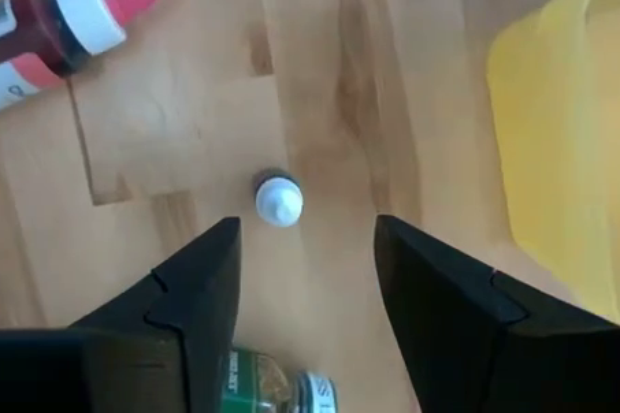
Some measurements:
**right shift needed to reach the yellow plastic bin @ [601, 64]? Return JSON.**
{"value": true}

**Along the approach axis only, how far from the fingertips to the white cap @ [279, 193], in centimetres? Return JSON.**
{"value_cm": 6.0}

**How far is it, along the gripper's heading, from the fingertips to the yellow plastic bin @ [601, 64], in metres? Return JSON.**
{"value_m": 0.112}

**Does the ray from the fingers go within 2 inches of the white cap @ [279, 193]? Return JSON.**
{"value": true}

